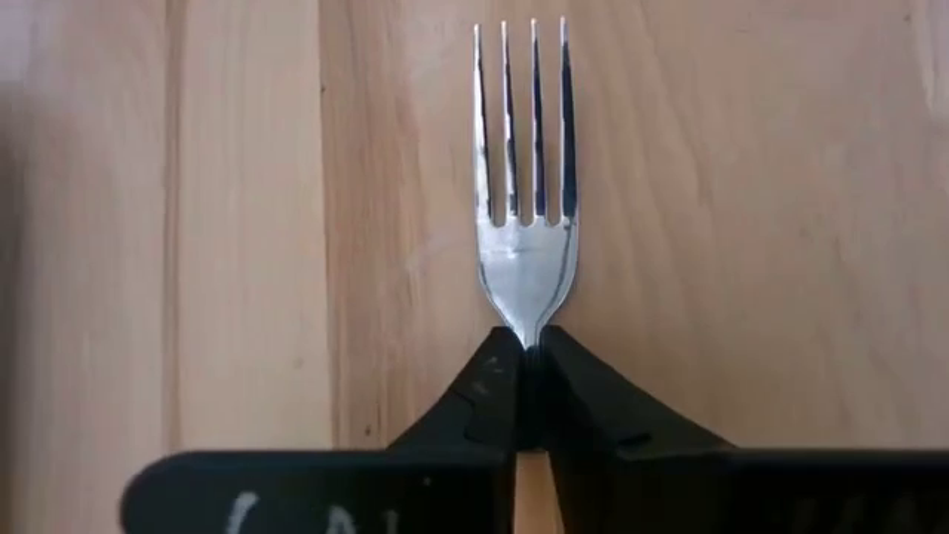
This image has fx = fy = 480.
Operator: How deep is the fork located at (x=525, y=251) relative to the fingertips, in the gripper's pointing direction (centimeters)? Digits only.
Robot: 1.0
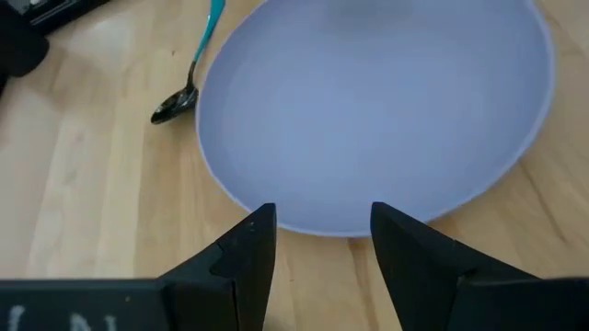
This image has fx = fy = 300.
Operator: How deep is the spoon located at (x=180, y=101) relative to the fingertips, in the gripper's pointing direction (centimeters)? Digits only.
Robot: 21.4
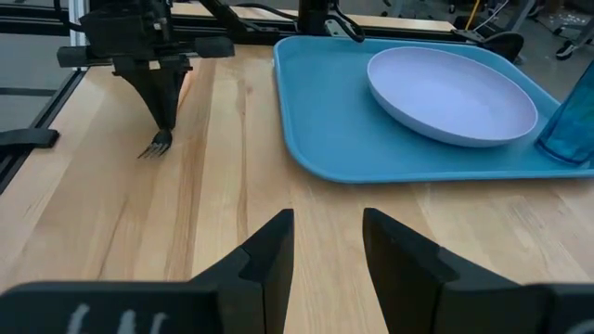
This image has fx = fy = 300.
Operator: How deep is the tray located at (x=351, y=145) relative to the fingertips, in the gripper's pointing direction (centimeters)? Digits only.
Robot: 26.4
